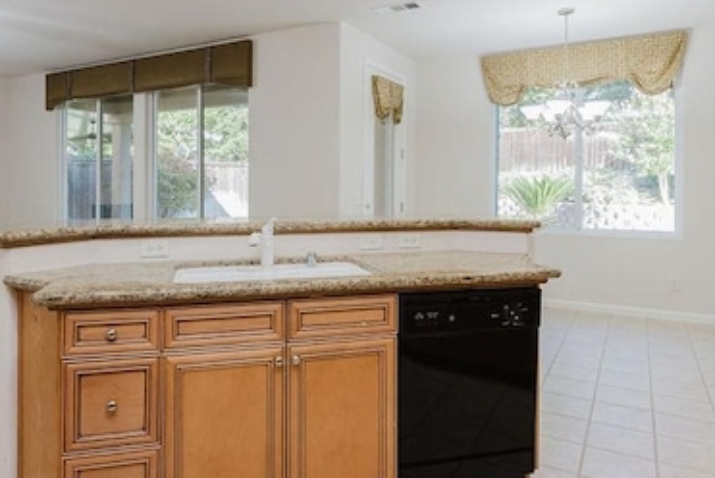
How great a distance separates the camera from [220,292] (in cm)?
181

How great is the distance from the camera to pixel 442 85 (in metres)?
6.16

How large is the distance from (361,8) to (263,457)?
3.69 meters

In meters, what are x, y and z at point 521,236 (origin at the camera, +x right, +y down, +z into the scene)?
(0.80, -0.02, 2.78)

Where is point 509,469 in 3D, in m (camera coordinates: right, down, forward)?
(0.60, 0.91, 2.26)

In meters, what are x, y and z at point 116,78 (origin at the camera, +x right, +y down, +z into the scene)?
(-2.72, -1.82, 6.18)

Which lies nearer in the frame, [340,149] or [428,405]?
[428,405]

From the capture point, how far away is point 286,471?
1945mm

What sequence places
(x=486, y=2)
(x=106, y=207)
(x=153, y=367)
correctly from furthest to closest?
(x=106, y=207), (x=486, y=2), (x=153, y=367)

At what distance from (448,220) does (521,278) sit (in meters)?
0.76

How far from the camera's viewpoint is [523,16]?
4.67 metres

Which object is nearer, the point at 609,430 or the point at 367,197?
the point at 609,430

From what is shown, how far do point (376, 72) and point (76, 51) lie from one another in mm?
3216

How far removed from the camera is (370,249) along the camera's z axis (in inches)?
106

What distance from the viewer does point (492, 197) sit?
607 cm

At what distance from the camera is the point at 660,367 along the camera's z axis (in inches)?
155

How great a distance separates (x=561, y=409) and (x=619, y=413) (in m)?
0.30

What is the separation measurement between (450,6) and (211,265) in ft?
10.4

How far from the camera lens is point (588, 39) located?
5311 mm

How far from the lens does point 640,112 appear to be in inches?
213

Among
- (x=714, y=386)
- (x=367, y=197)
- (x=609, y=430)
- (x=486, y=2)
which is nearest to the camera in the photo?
(x=609, y=430)

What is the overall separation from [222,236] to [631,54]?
4.50 meters

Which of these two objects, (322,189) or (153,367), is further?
(322,189)
